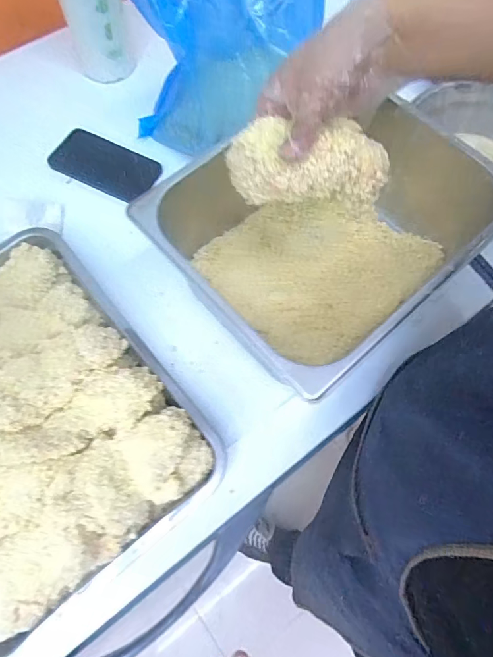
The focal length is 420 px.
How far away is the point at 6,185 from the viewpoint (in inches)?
23.44

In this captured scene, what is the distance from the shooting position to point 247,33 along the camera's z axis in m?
0.471

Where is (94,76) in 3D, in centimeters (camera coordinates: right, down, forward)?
(-24.8, -41.2, 69.1)

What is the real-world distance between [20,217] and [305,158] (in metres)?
0.419

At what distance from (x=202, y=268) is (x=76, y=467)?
0.263 meters

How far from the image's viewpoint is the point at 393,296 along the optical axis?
488mm

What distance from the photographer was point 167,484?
15.92 inches

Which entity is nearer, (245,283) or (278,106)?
(278,106)

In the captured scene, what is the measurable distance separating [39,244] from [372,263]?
423 mm

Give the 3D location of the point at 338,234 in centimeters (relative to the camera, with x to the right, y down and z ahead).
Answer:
(12.5, -12.7, 57.4)

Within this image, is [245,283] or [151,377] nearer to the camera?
[151,377]

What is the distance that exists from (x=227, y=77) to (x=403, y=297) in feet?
1.093

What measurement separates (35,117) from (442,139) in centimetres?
58.6

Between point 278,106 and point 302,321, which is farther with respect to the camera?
point 302,321

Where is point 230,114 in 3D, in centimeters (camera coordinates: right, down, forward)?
(-2.0, -27.2, 53.6)

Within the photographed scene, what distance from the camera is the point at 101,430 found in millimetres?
420

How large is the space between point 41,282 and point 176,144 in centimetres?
27.7

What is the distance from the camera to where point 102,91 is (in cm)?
68.9

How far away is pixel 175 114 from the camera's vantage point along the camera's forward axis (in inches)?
22.79

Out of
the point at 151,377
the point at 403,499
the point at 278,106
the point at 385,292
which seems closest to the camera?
the point at 403,499

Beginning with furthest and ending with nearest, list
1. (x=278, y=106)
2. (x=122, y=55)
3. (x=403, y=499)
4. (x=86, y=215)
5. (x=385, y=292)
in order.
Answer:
(x=122, y=55) → (x=86, y=215) → (x=385, y=292) → (x=278, y=106) → (x=403, y=499)

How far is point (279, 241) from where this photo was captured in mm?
566

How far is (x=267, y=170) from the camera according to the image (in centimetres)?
36.5
